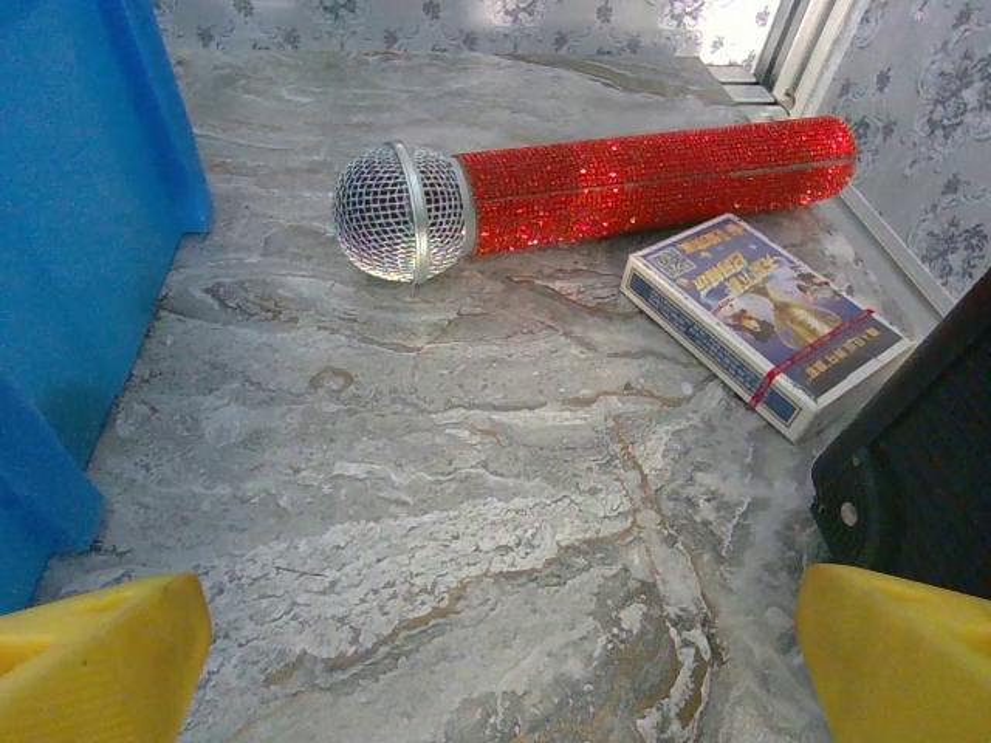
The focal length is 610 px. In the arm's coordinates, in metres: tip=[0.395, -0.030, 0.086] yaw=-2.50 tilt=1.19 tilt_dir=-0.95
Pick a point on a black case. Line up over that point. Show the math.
Black case: at (903, 480)
Where the gripper would land: (486, 715)
Gap right in the picture ≈ 0.094 m
Gap up in the picture ≈ 0.037 m
Picture right, in the arm's axes = (cos(yaw), sin(yaw)) = (cos(-2.50), sin(-2.50)) = (-0.801, -0.598)
Picture up, in the arm's axes = (-sin(yaw), cos(yaw)) = (0.598, -0.801)
Move = gap right × picture right + gap up × picture up = 0.094 × (-0.801, -0.598) + 0.037 × (0.598, -0.801) = (-0.053, -0.086) m
Target = tip + move = (0.395, -0.030) + (-0.053, -0.086) = (0.342, -0.116) m
Length of the move = √((-0.053)² + (-0.086)²) = 0.101 m
Lined up before the move (within 0.02 m)? 0.101 ≥ 0.02, so no
